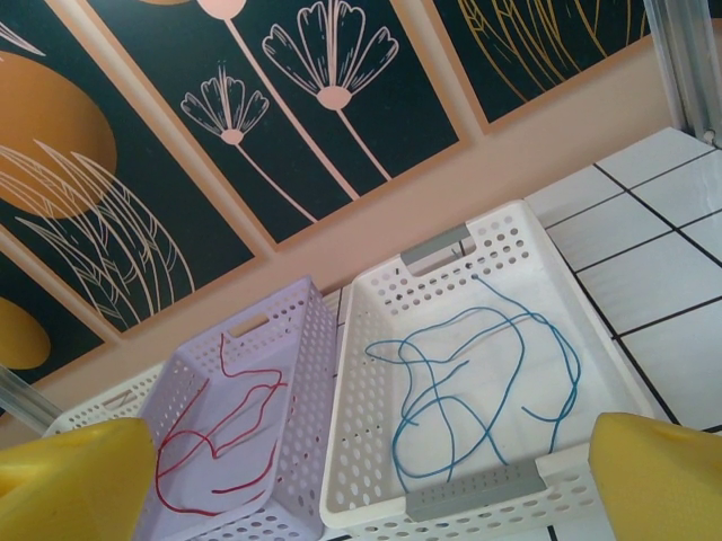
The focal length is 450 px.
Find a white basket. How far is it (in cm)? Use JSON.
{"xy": [545, 489], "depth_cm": 24.3}
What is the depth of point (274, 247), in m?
0.691
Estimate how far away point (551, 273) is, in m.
0.454
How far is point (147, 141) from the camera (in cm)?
61.0
